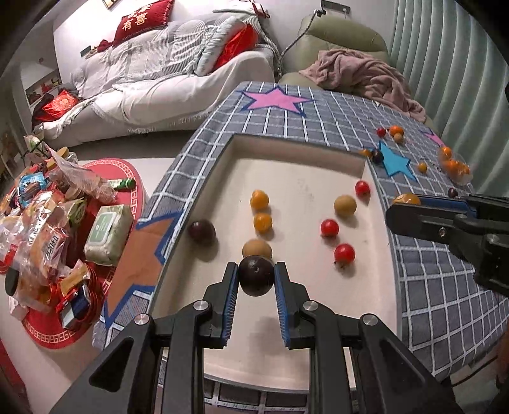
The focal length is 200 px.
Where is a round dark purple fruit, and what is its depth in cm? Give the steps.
Position in the image: (255, 269)
Edges: (256, 255), (256, 296)
Span in pixels = 296 - 255 = 41 px
Physical span: about 2.6 cm
Depth = focal length * physical span / span in pixels = 200 * 2.6 / 41 = 12.7 cm
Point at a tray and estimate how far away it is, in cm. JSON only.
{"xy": [303, 178], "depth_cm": 26.3}
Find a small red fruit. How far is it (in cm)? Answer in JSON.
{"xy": [343, 253], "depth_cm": 17.6}
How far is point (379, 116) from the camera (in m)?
0.463
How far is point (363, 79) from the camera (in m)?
0.736
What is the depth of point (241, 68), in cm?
74.8
